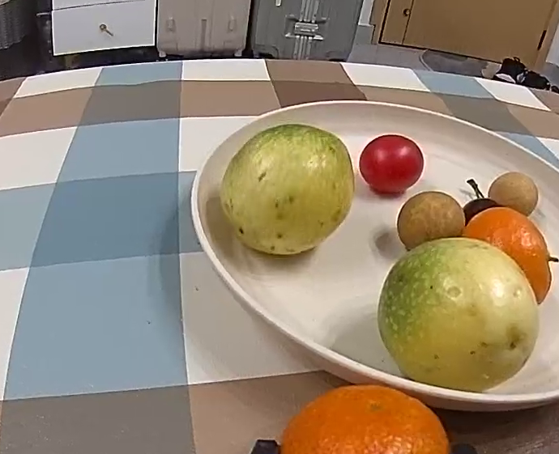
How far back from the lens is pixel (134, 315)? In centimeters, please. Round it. around 17 cm
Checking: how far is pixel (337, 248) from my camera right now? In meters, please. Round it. around 0.20 m
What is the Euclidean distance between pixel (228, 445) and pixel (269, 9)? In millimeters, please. around 1555 mm
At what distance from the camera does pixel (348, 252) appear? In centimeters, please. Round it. around 20 cm
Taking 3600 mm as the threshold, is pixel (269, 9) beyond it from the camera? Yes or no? no
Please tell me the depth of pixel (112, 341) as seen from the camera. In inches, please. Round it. around 6 in
